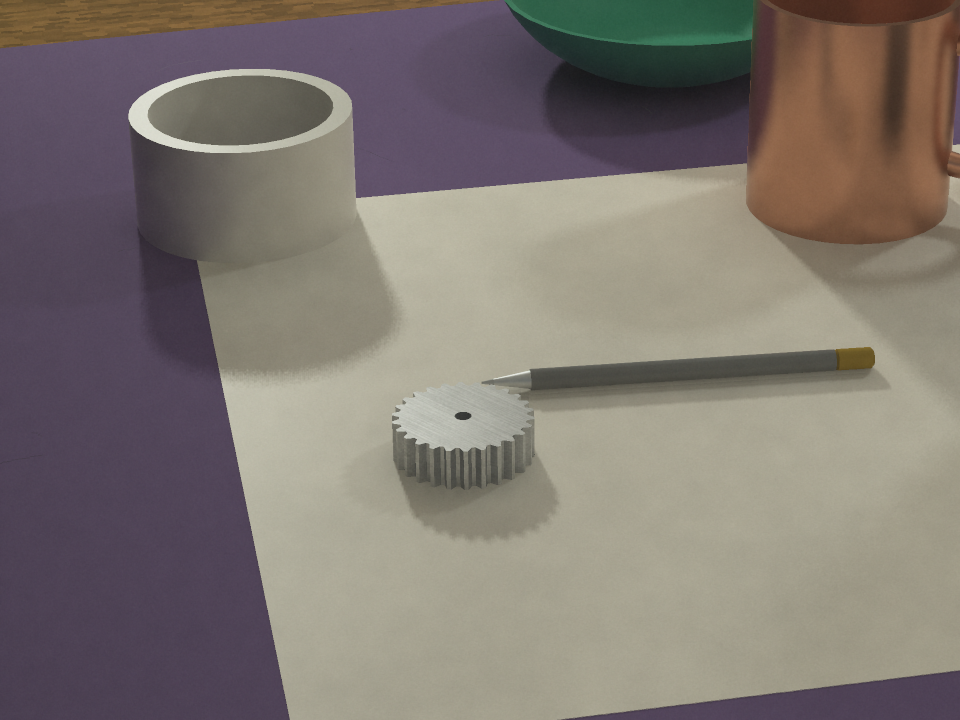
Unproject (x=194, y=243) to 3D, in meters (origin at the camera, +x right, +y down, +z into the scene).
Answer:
(-0.115, -0.047, 1.007)

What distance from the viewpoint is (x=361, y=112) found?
114.8 cm

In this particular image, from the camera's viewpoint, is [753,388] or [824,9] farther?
[824,9]

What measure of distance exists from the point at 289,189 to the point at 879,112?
23.6 centimetres

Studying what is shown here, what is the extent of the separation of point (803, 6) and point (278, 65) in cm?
27.9

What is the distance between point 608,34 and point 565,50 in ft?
0.268

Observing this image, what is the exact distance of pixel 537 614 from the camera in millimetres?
779

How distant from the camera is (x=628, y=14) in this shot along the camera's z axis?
4.064 feet

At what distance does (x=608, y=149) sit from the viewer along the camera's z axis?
1.106 metres

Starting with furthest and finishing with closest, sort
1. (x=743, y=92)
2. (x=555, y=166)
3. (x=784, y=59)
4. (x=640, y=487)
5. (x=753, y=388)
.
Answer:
(x=743, y=92), (x=555, y=166), (x=784, y=59), (x=753, y=388), (x=640, y=487)

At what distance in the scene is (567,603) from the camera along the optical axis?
2.574ft

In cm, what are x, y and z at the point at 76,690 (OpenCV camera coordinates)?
(-12.0, 9.9, 74.7)

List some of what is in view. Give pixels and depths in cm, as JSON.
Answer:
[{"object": "gear", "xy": [463, 435], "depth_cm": 85.0}, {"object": "bowl", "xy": [647, 28], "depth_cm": 122.9}]

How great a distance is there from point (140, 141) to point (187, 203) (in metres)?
0.032

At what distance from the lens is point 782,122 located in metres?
1.005

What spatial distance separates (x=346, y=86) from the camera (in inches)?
46.34

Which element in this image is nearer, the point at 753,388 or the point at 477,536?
the point at 477,536

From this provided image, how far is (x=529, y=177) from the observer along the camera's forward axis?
1.080 metres
